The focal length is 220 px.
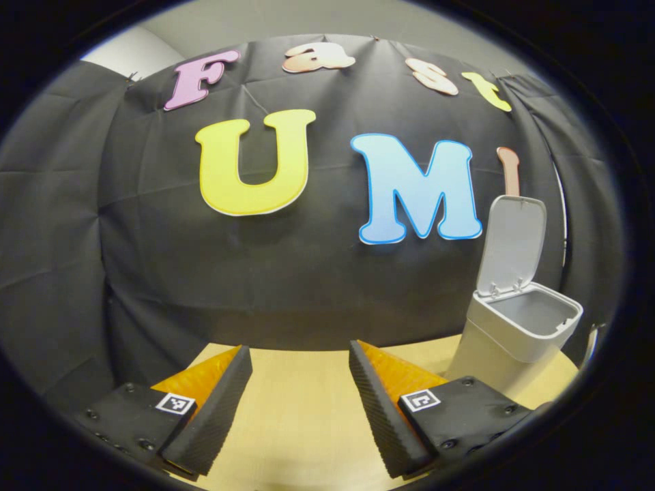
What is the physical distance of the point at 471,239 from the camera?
0.534 metres

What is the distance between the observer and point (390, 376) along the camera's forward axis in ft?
0.312

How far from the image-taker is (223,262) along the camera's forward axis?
527 millimetres

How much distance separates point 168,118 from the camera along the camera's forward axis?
47.6 cm

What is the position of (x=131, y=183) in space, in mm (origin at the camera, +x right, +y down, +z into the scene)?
(-650, -254, 486)

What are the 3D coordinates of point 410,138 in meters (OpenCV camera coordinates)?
(0.240, -0.332, 0.509)

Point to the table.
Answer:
(298, 436)

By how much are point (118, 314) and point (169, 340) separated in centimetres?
28.4

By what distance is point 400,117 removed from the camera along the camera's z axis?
50.6 centimetres

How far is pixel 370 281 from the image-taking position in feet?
1.776

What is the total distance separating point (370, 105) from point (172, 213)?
2.223 ft

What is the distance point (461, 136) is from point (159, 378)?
1498 millimetres

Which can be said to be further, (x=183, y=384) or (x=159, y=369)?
(x=159, y=369)

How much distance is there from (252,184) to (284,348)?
0.533 m

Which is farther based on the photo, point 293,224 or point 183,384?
point 293,224

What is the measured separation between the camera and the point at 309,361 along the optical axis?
1.761 feet

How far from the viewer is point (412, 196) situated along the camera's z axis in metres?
0.516

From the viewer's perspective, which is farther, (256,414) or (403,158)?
(403,158)

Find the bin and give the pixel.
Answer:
[518,329]
